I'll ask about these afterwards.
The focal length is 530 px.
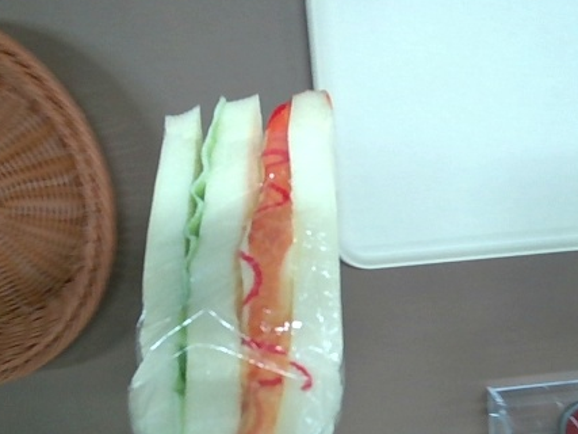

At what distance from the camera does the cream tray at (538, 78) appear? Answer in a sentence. It's roughly 41.4 centimetres from the lens.
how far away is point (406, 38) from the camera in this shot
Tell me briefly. Approximately 41.5 centimetres.
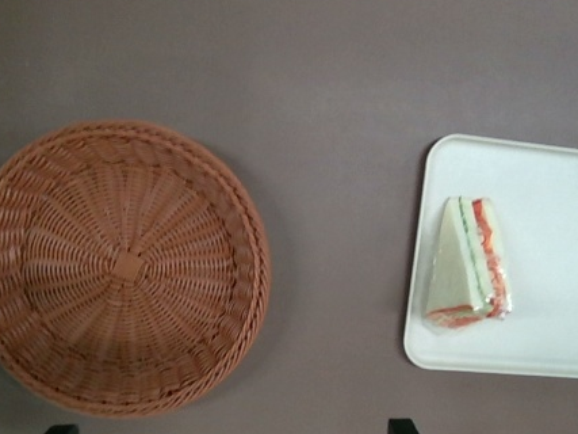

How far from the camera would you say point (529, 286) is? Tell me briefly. About 59.7 centimetres from the camera.
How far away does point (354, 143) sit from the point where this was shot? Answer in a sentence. That's 57.6 centimetres.
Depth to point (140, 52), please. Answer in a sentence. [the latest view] It's 55.7 centimetres away.
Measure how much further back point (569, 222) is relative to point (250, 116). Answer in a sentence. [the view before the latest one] Point (569, 222) is farther by 26.3 centimetres.
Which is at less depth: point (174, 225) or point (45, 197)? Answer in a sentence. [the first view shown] Point (174, 225) is the nearer one.
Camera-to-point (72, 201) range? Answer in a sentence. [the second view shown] It's about 54.7 centimetres away.
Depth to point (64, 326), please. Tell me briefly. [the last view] About 55.7 centimetres from the camera.
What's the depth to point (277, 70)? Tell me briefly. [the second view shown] Close to 56.6 centimetres.
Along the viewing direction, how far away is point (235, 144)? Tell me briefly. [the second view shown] Roughly 56.8 centimetres.
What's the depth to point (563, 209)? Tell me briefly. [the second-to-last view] 43.0 centimetres, roughly.
